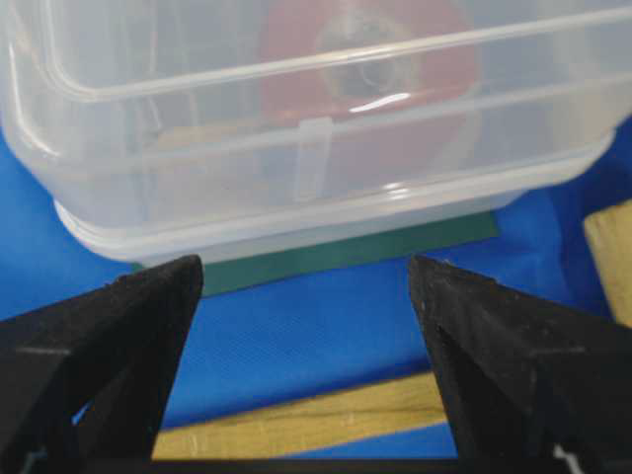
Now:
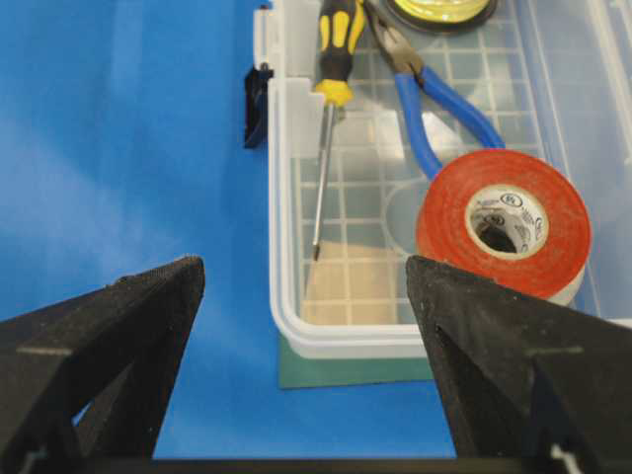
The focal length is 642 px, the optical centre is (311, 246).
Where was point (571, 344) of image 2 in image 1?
on the gripper
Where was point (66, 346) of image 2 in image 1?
on the gripper
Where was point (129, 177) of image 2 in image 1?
out of view
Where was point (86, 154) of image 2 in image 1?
out of view
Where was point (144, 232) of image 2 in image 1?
out of view
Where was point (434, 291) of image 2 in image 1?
on the gripper
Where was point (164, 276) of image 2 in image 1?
on the gripper
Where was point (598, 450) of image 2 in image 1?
on the gripper
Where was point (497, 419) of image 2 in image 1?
on the gripper
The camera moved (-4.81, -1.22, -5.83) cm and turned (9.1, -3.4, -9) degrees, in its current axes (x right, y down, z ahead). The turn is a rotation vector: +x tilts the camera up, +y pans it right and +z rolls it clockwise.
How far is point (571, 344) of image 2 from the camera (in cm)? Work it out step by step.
Same point in image 1: it moves with the camera, so can't triangulate
Estimated depth ~ 9.1 cm
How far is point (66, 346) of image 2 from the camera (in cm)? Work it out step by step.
Same point in image 1: it moves with the camera, so can't triangulate
Estimated depth ~ 9.2 cm
